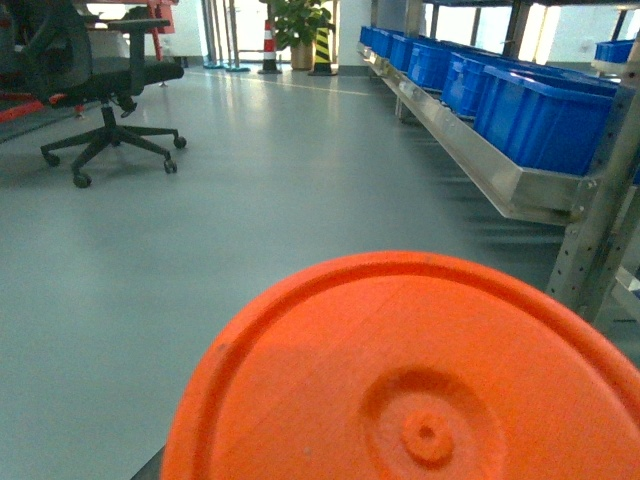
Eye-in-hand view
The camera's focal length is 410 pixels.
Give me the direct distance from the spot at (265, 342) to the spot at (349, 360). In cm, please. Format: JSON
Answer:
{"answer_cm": 2.1}
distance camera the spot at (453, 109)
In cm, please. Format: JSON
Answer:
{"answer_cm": 136.1}
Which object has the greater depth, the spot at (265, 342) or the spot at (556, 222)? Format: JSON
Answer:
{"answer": "spot at (556, 222)"}
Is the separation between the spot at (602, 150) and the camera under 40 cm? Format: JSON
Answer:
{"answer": false}
